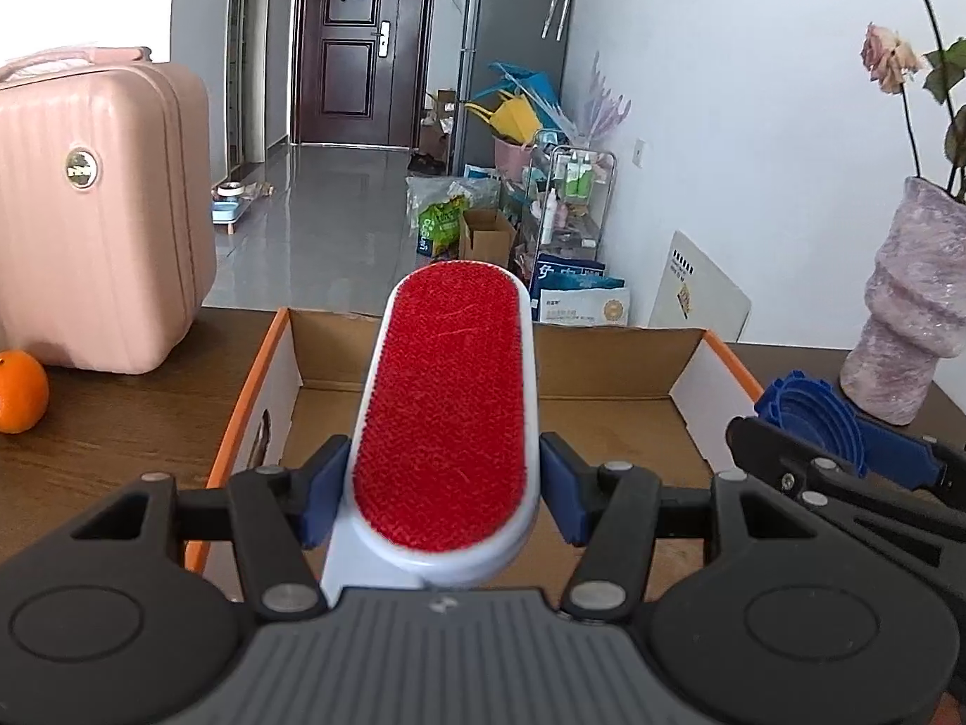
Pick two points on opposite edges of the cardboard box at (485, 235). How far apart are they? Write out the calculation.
True size ~ 22.7 cm
Edges: (460, 231), (515, 241)
Size in the image = sqrt((515 - 460)**2 + (241 - 231)**2) = 56 px
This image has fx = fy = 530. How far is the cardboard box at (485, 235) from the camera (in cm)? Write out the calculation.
Distance = focal length * true size / size in the image = 530 * 22.7 / 56 = 214.8 cm
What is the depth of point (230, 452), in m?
0.230
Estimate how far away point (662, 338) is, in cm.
38.3
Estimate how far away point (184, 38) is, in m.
2.163
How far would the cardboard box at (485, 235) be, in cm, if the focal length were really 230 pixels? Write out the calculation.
Distance = focal length * true size / size in the image = 230 * 22.7 / 56 = 93.2 cm
